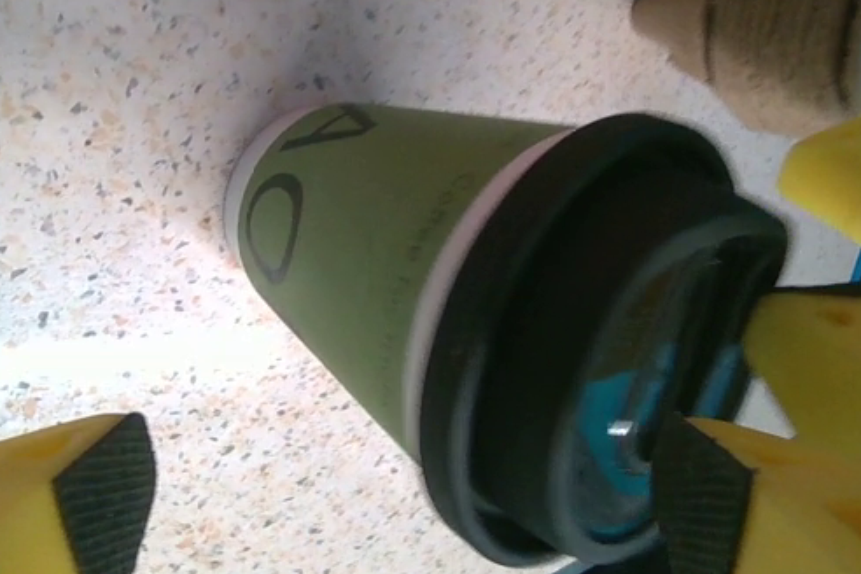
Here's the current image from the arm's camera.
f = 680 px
### When the black lid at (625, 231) is pulled away from the green cup, which side of the black lid goes last, left or right?
left

### If something struck the black lid on its left as seen in the photo, would the black lid move toward the edge or the middle of the frame?
the edge

